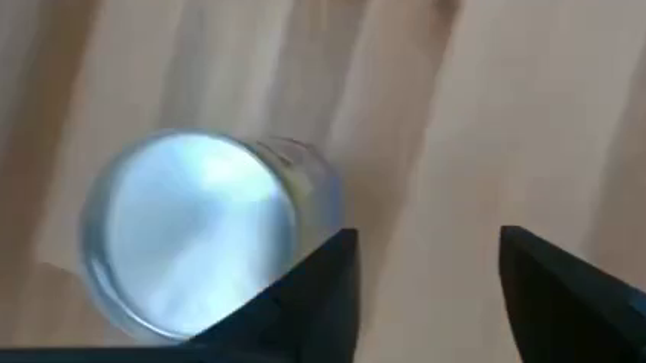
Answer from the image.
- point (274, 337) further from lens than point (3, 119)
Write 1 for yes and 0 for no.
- 0
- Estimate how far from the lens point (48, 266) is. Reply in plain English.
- Looks like 27.2 centimetres.
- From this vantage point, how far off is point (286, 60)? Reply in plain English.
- Estimated at 24.3 centimetres.
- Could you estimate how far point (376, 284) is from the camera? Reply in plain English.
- Roughly 24.0 centimetres from the viewpoint.
